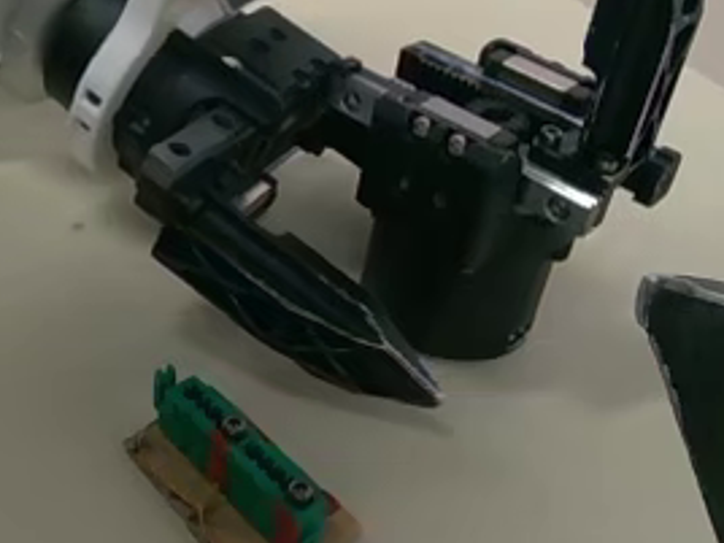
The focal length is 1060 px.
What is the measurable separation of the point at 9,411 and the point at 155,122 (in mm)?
78

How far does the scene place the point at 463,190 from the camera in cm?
24.8

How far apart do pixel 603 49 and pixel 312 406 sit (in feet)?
0.342

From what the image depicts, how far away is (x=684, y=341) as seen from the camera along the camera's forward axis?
103 mm

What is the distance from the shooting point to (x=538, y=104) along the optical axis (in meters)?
0.257

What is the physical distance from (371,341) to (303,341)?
16mm

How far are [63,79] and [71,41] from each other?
11 mm

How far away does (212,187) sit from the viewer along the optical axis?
9.61 inches

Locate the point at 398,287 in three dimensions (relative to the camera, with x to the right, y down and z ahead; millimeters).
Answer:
(9, 4, 273)

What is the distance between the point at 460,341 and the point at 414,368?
0.096 feet

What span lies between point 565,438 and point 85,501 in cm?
11.1

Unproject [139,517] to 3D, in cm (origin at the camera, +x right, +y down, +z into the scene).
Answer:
(-4.5, 5.0, 21.7)

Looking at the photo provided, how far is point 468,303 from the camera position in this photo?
26.6cm

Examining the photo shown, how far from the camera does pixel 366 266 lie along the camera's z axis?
0.287 metres

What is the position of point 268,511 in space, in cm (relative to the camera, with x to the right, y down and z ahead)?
(-1.9, 4.8, 21.5)

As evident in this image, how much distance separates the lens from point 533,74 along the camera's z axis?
26.4 centimetres

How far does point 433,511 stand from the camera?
9.14 inches

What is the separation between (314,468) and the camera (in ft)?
0.771
